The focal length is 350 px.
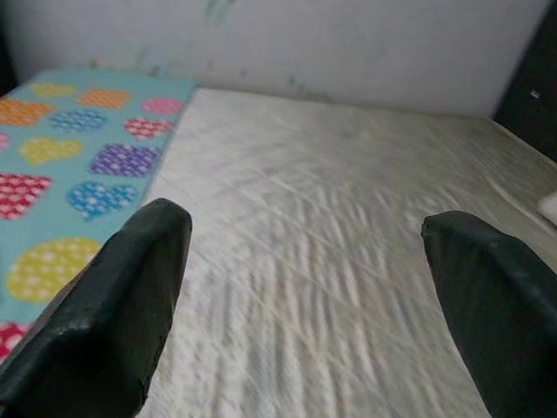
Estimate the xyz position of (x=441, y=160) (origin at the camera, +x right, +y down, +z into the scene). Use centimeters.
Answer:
(49.2, -13.3, 106.1)

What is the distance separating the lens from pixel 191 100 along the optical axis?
46.09 inches

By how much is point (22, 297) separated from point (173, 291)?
537 millimetres

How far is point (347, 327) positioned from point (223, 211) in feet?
1.095

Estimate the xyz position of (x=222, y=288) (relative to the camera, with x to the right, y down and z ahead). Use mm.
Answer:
(-86, 130, 553)

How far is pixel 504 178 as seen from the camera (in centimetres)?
102.8

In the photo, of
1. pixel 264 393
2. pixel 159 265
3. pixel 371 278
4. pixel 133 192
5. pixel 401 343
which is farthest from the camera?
pixel 133 192

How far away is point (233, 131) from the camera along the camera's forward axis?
1.020m

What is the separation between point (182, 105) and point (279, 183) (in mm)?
491

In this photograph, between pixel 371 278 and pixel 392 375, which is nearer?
pixel 392 375

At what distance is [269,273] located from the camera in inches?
23.25

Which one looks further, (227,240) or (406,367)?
(227,240)

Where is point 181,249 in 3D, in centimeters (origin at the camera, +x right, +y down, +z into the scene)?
(-2.4, 1.1, 9.0)

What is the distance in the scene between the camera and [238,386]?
434 mm

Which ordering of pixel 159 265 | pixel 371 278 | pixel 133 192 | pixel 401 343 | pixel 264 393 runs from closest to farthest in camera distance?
1. pixel 159 265
2. pixel 264 393
3. pixel 401 343
4. pixel 371 278
5. pixel 133 192

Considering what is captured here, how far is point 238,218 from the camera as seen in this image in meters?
0.703

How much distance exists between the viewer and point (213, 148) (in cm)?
92.6

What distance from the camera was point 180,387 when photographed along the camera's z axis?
424mm

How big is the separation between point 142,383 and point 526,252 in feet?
0.269

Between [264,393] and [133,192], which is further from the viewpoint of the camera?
[133,192]

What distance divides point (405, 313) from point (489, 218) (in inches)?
17.04

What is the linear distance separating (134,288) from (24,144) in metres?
0.938

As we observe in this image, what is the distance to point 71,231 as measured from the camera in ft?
2.013
